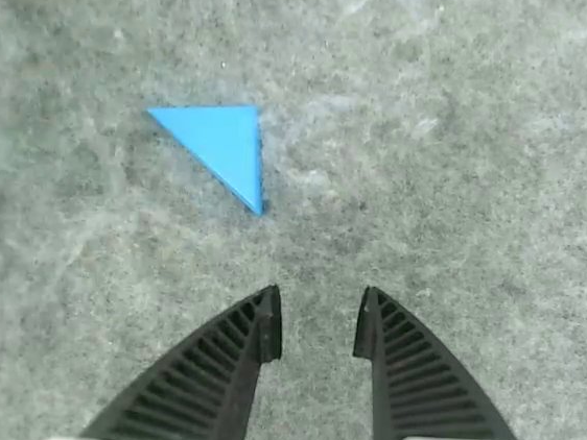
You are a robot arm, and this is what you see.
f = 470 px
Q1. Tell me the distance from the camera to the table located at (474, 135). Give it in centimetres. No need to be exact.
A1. It's roughly 17 cm from the lens.

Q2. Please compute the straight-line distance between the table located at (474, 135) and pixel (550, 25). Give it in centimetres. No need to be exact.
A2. roughly 5 cm

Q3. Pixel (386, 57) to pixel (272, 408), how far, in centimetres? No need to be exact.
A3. Straight line: 12 cm.

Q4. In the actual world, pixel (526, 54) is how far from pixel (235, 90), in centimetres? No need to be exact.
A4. About 11 cm, straight-line.

